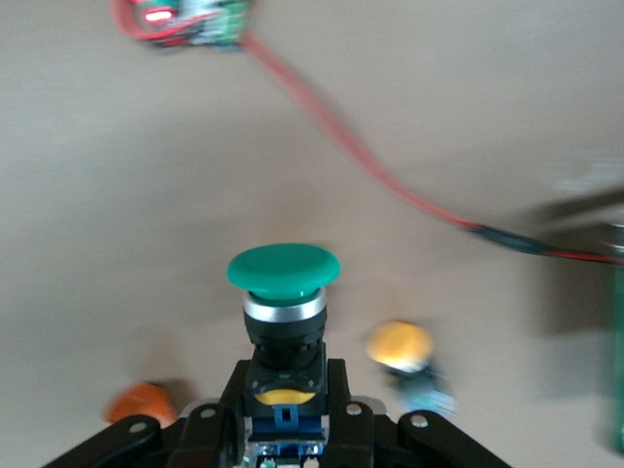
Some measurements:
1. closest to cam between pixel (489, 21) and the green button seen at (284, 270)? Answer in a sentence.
Looking at pixel (489, 21) and the green button seen at (284, 270), the camera sits closer to the green button seen at (284, 270).
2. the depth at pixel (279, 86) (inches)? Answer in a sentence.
The estimated depth of pixel (279, 86) from the camera is 8.9 in.
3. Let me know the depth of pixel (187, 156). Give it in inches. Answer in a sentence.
The distance between the camera and pixel (187, 156) comes out to 9.7 in.
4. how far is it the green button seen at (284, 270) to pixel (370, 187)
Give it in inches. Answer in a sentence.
The distance of the green button seen at (284, 270) from pixel (370, 187) is about 5.7 in.
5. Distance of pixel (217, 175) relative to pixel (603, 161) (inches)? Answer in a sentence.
In the real scene, pixel (603, 161) and pixel (217, 175) are separated by 9.8 in, point to point.
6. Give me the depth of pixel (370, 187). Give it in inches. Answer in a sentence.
Pixel (370, 187) is at a depth of 9.9 in.
